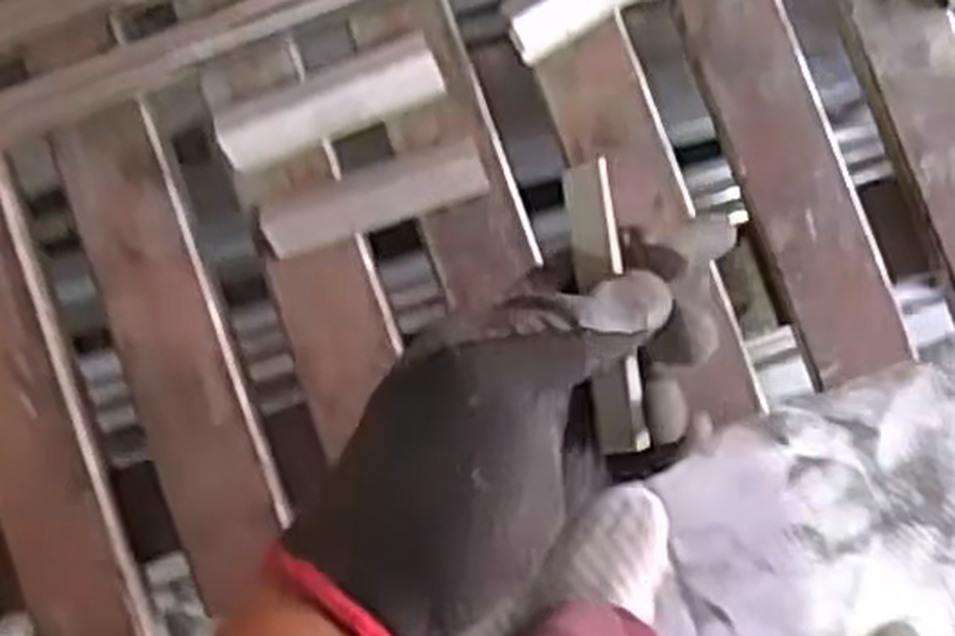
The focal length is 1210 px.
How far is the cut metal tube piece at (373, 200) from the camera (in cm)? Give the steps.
Endpoints: (262, 238), (481, 160)
Physical size ≈ 11.0 cm
Apparent size = sqrt((481 - 262)^2 + (238 - 160)^2) = 232 px
Distance from the camera = focal length * physical size / apparent size = 1210 * 11.0 / 232 = 57.4 cm
